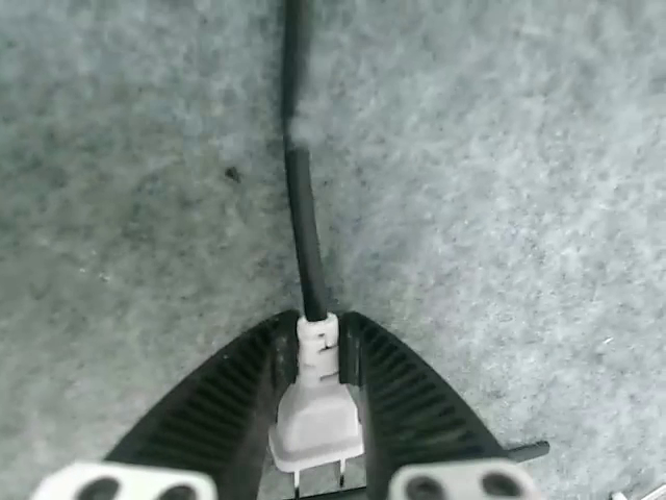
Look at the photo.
the spot at pixel (193, 48) distance from lens - 4 in
the grey desk at (542, 156) camera depth - 5 in
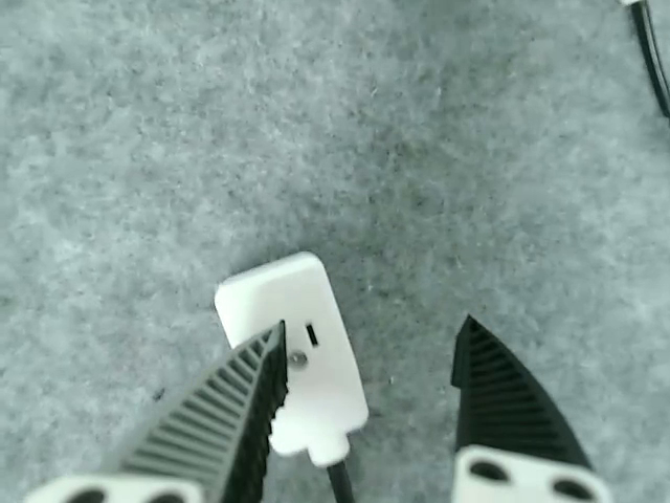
the white outlet socket at (305, 351) distance from lens - 5 in
the spot at pixel (657, 282) camera depth - 6 in
